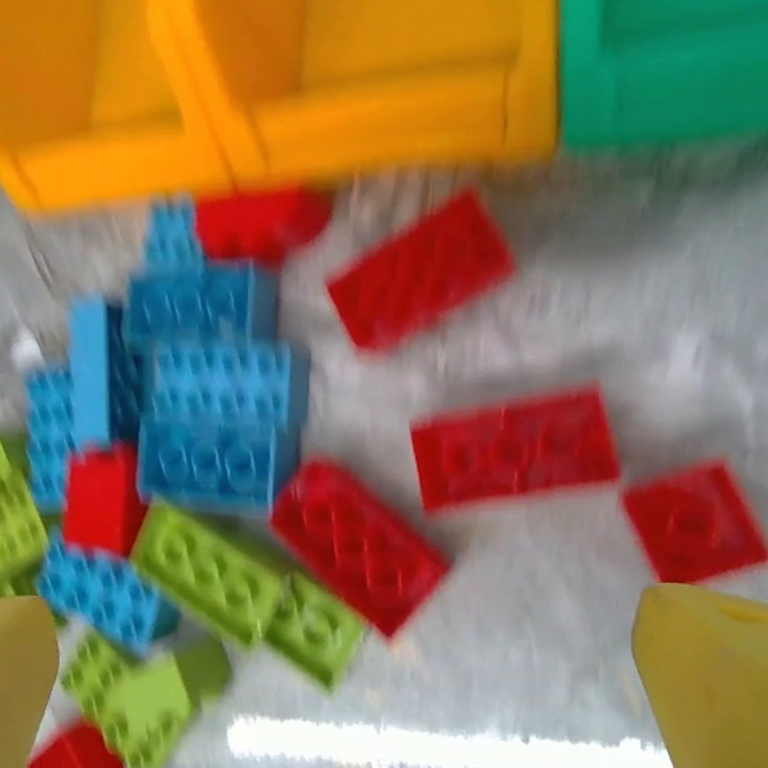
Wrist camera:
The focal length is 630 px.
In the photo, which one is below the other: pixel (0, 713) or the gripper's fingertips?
Pixel (0, 713)
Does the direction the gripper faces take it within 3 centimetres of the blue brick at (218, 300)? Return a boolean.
False
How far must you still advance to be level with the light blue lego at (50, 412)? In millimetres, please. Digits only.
185
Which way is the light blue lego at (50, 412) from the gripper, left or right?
left
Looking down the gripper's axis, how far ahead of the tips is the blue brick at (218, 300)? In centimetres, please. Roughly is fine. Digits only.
18
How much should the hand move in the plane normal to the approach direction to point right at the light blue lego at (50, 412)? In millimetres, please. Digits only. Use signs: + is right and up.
[-132, -64]
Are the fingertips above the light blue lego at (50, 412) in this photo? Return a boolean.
False
